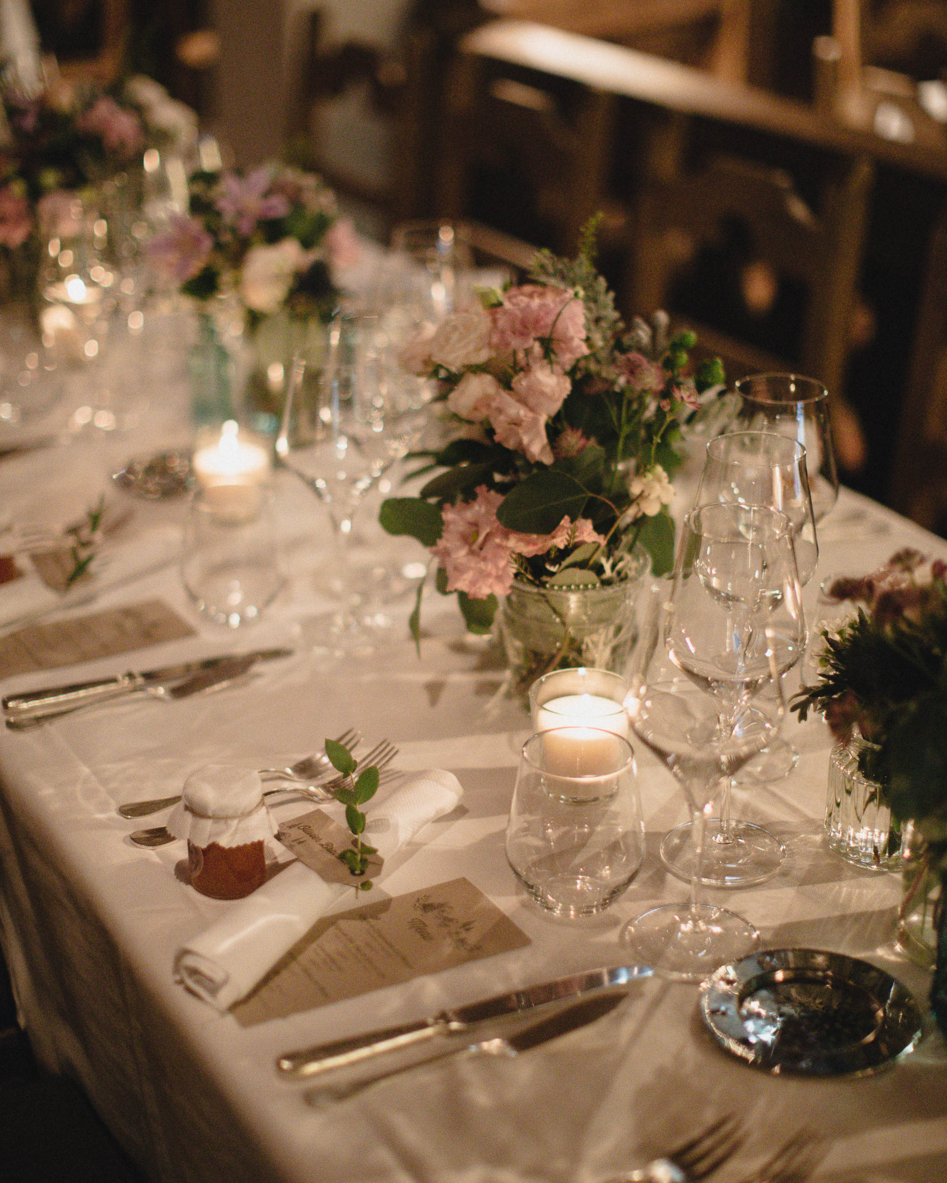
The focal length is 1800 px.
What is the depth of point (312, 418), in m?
1.33
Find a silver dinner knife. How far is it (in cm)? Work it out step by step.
Location: (453, 1022)
Edges: (280, 1068), (645, 966)
Span in pixels = √((645 − 280)² + (1068 − 966)²) = 379 px
Actual span ≈ 20.1 cm
Distance from the camera = focal length × actual span ÷ span in pixels = 1800 × 20.1 ÷ 379 = 95.5 cm
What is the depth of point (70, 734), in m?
1.22
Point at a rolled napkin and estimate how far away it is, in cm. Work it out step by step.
Location: (299, 900)
Edges: (188, 988), (453, 775)
Span in pixels = √((453 − 188)² + (988 − 775)²) = 340 px
Actual span ≈ 18.9 cm
Distance from the camera = focal length × actual span ÷ span in pixels = 1800 × 18.9 ÷ 340 = 100.1 cm
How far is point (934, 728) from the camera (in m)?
0.90
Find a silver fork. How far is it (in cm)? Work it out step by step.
Location: (282, 772)
Edges: (121, 815), (360, 742)
Span in pixels = √((360 − 121)² + (815 − 742)²) = 250 px
Actual span ≈ 16.2 cm
Distance from the camera = focal length × actual span ÷ span in pixels = 1800 × 16.2 ÷ 250 = 116.6 cm
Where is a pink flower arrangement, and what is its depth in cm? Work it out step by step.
Location: (548, 438)
Edges: (481, 629), (601, 282)
Span in pixels = √((601 − 481)² + (629 − 282)²) = 367 px
Actual span ≈ 24.4 cm
Distance from the camera = focal length × actual span ÷ span in pixels = 1800 × 24.4 ÷ 367 = 119.7 cm
